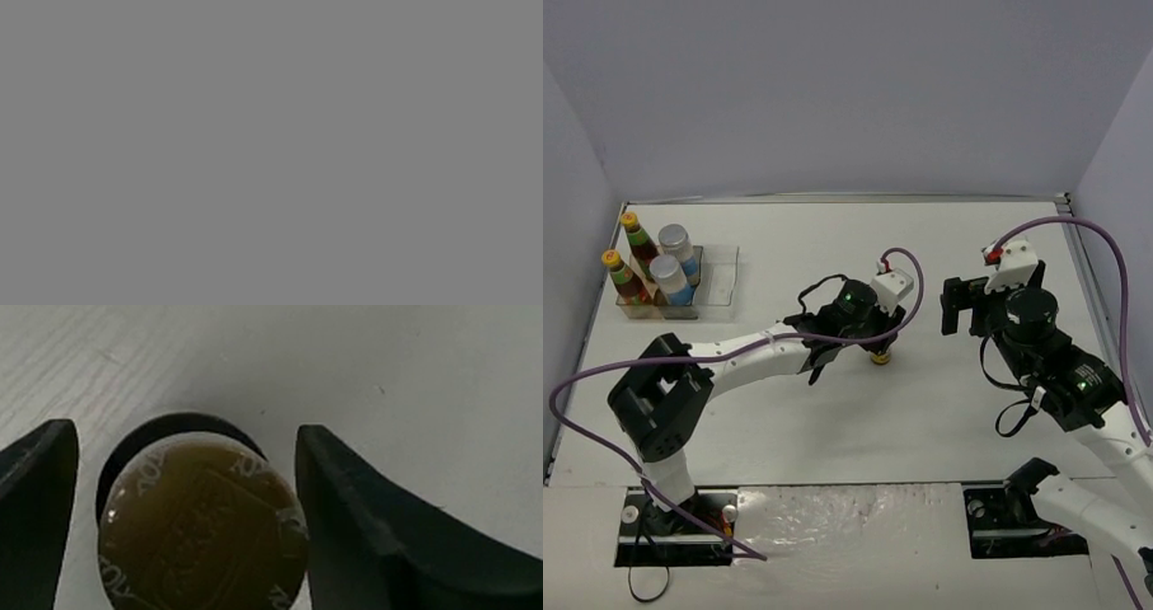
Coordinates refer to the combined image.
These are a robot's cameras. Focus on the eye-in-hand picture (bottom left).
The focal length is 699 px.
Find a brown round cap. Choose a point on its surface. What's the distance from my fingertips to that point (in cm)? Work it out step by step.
Where the fingertips would meet: pixel (185, 438), depth ≈ 14.9 cm
Brown round cap: pixel (203, 544), depth ≈ 9.2 cm
Forward = object depth - fingertip depth = 9.2 - 14.9 = -5.7 cm
Right of the fingertips ≈ 0.4 cm
Down from the fingertips ≈ 0.8 cm
Straight-line distance = √(forward² + right² + down²) = √((-5.7)² + 0.4² + 0.8²) = 5.8 cm
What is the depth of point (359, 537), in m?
0.091
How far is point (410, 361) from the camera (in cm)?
24.7
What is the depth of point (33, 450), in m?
0.126
